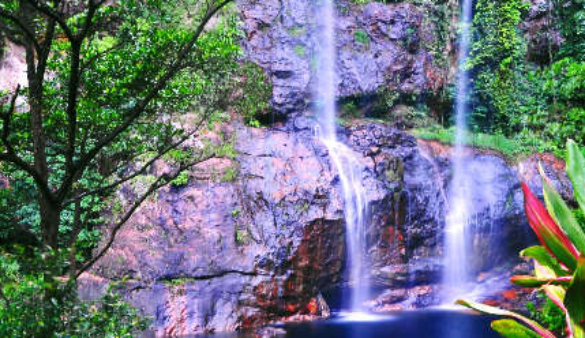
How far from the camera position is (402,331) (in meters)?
9.69

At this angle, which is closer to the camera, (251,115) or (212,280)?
(212,280)

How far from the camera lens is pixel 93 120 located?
4337 millimetres

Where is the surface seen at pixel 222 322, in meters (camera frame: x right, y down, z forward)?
(-1.25, 2.82, 10.18)

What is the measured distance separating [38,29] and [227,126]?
8.71 m

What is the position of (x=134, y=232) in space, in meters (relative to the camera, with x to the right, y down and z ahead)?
(-3.10, 1.26, 11.24)

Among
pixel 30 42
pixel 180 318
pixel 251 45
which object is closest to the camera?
pixel 30 42

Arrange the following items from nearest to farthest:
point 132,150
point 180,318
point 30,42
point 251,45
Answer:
point 30,42, point 132,150, point 180,318, point 251,45

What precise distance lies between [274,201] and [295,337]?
10.1 feet

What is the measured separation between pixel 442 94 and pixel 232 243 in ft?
28.0

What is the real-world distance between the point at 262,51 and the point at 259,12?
1.15m

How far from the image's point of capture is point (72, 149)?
2.94m

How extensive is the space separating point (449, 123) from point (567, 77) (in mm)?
11397

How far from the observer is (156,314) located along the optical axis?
10198 millimetres

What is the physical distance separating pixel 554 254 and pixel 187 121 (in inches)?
450

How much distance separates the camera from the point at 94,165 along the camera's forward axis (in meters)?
10.5

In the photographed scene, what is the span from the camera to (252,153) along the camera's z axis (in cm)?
1236

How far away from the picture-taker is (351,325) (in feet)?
33.7

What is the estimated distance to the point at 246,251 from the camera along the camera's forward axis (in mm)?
10970

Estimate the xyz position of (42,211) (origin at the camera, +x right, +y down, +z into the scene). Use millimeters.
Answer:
(-1254, 220, 2937)

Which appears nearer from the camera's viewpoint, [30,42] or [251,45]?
[30,42]

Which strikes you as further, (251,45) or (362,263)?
(251,45)

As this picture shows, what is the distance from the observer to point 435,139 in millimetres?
14936
